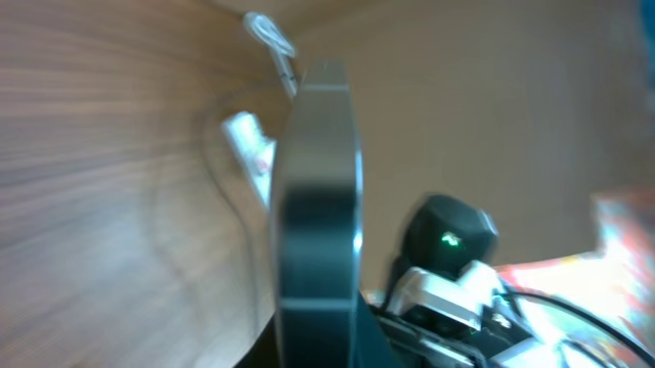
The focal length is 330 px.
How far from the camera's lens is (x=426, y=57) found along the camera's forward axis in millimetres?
813

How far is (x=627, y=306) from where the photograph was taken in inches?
79.74

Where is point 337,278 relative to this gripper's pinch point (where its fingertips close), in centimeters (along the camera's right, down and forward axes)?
(0.2, -1.9, -4.3)

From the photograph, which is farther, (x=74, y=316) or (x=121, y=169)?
(x=121, y=169)

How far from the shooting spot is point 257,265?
0.518m

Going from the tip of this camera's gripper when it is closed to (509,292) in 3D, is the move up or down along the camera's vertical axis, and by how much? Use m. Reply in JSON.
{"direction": "down", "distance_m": 0.064}

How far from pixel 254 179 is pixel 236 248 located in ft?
0.440

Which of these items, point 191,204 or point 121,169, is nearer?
point 121,169

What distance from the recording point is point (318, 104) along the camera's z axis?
0.066 metres

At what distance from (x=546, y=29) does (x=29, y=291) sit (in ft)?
3.158

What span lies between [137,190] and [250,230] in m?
0.204

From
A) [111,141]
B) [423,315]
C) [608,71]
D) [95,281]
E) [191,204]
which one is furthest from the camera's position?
[608,71]

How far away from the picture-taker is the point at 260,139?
21.75 inches

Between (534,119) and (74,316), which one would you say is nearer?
(74,316)

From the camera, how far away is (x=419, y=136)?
86.2 cm

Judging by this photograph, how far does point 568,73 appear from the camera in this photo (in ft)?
2.452

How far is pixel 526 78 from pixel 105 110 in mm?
836

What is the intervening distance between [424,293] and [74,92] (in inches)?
13.58

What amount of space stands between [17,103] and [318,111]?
31.4 centimetres

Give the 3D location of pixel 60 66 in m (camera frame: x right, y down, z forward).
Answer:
(-0.240, -0.106, 0.295)

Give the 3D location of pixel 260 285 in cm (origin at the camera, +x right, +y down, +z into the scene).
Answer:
(-10.4, 15.6, 51.1)

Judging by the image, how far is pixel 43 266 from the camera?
0.250 metres

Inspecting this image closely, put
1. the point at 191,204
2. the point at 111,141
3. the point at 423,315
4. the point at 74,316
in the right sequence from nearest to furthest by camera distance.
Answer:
the point at 423,315 < the point at 74,316 < the point at 111,141 < the point at 191,204

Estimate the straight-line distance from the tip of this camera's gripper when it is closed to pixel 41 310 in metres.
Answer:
0.263

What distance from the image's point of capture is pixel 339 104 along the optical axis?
6.7 centimetres

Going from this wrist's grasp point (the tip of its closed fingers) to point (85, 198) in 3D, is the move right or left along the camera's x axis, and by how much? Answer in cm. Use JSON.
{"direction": "left", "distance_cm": 21.4}

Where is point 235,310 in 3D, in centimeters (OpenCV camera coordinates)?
(-12.4, 16.9, 44.4)
